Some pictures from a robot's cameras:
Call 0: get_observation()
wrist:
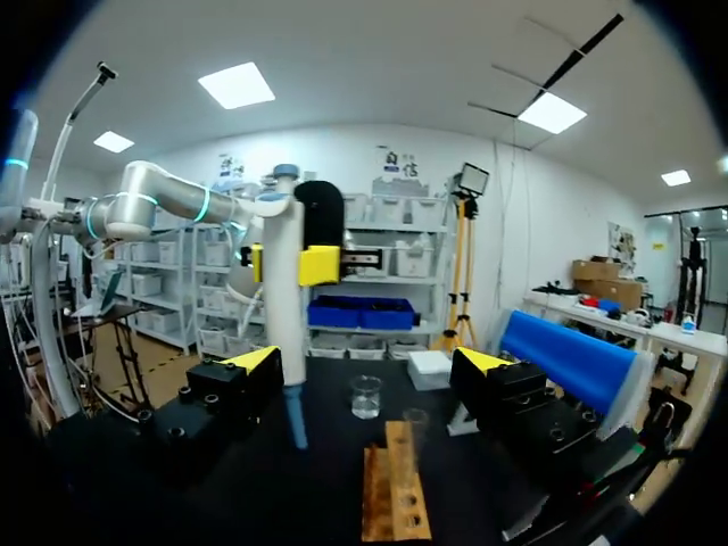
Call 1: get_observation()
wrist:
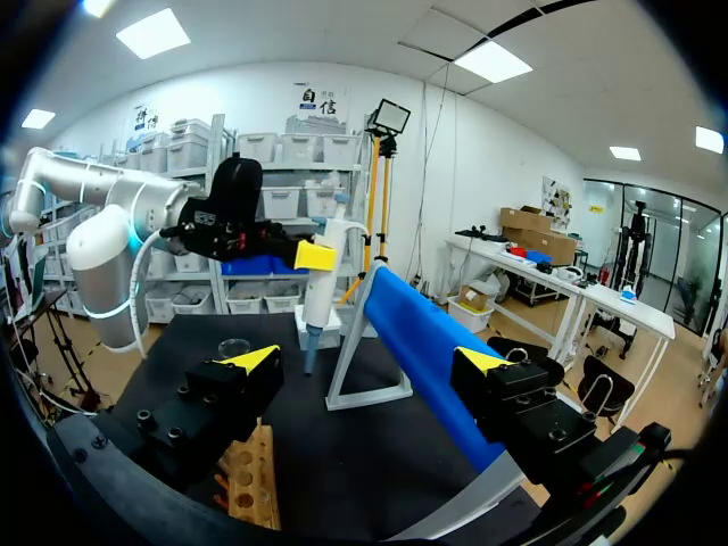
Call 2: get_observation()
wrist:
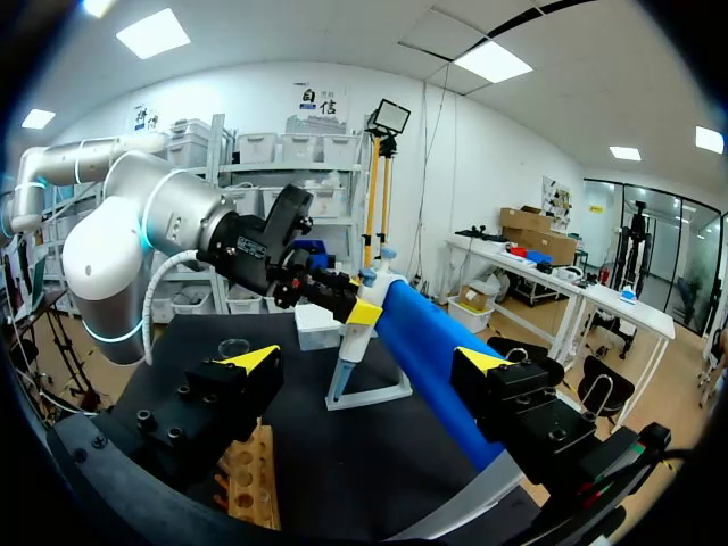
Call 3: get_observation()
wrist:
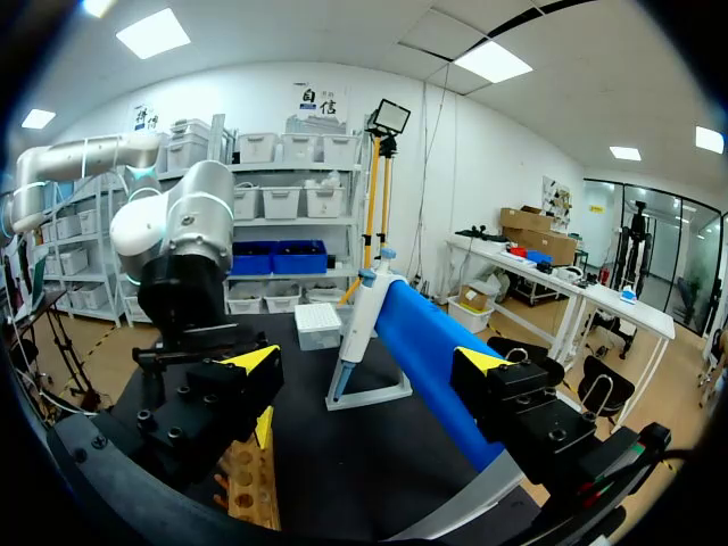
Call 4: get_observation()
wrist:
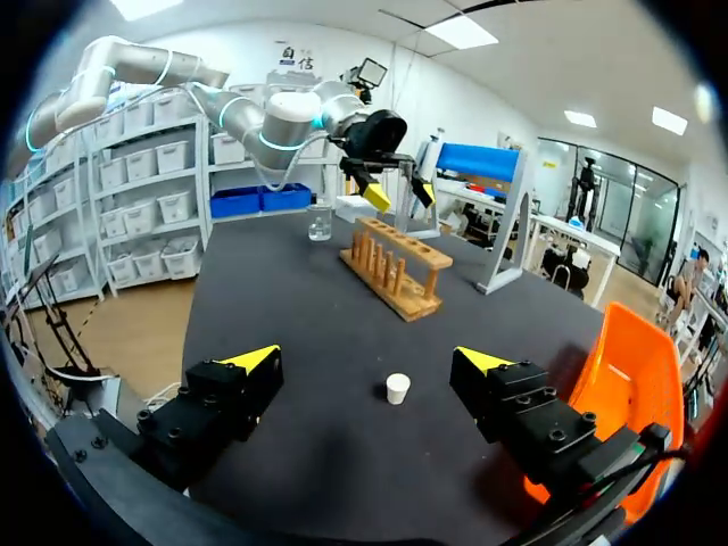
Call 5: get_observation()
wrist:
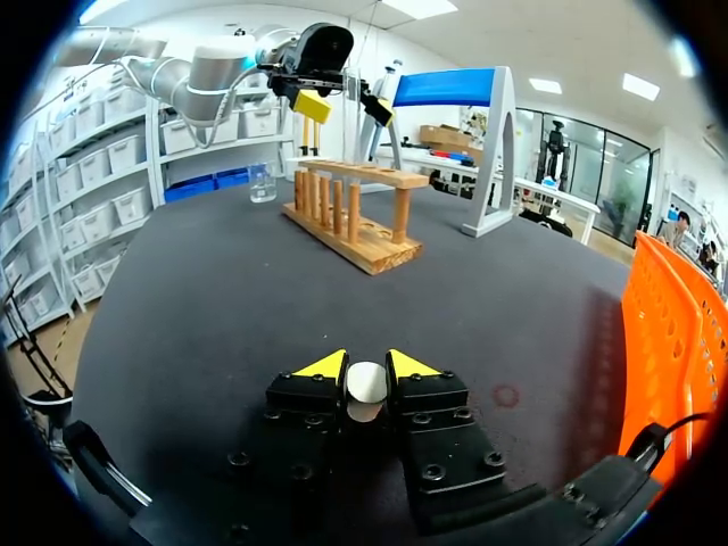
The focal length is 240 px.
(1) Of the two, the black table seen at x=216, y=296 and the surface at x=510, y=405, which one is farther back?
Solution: The black table seen at x=216, y=296
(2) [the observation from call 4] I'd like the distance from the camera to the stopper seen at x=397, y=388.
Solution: 0.19 metres
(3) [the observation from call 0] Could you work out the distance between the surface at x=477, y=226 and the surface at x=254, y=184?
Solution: 2.28 metres
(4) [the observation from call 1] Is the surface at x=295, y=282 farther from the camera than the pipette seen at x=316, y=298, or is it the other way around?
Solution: The surface at x=295, y=282
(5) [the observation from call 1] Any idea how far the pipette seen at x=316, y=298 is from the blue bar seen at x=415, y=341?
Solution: 0.12 metres
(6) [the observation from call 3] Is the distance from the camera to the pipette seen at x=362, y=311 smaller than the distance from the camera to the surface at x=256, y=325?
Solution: Yep
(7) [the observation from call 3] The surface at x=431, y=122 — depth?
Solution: 2.32 metres
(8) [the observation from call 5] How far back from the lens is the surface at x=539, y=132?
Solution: 3.88 metres
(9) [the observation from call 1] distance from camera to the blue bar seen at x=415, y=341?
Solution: 0.20 metres
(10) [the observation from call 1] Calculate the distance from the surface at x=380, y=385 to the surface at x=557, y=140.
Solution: 4.77 metres
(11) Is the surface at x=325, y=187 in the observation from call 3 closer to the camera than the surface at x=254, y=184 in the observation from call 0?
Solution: Yep
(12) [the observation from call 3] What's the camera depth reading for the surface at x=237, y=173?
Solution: 1.82 metres
